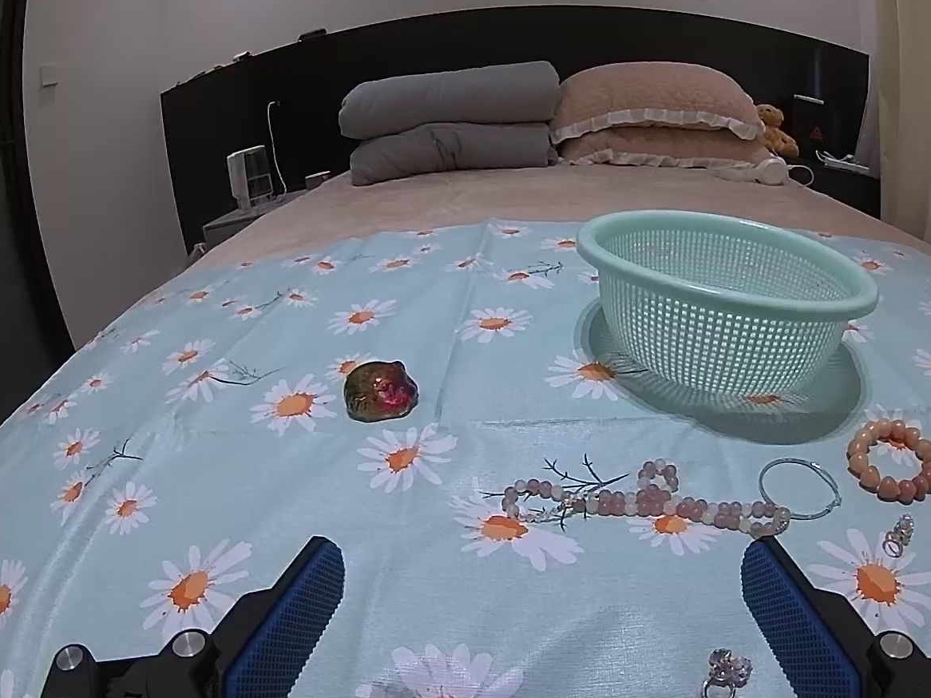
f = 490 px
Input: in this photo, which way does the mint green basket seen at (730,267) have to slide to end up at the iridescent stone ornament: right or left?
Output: left
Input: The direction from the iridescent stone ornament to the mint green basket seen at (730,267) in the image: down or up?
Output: up
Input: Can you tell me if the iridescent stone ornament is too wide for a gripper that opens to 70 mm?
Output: no
